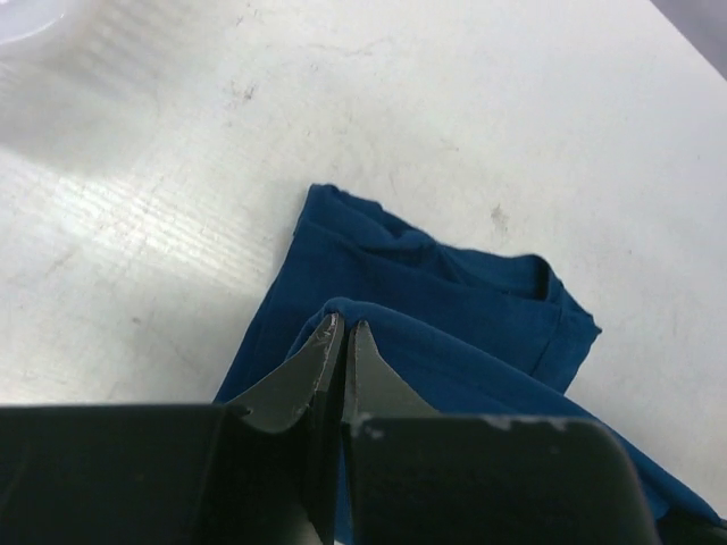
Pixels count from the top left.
- depth of the spot at [233, 150]
[cm]
- 26.3 cm
- depth of the spot at [318, 520]
[cm]
- 7.6 cm
- depth of the spot at [259, 36]
[cm]
- 26.9 cm
